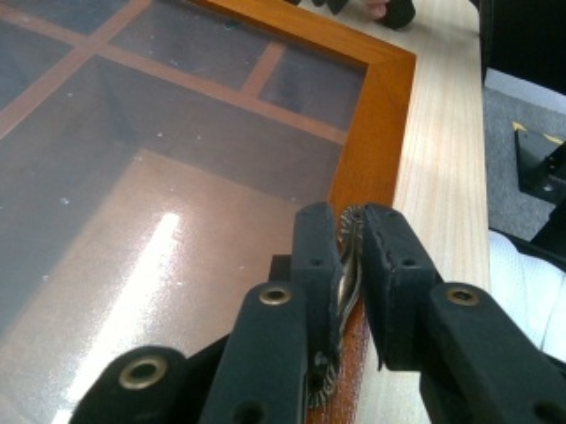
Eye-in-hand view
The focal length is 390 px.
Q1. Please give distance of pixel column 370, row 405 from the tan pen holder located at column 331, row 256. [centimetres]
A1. Not in the image

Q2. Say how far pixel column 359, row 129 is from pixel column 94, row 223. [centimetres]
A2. Approximately 12.0 cm

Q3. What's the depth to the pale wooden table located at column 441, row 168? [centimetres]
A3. Approximately 23.7 cm

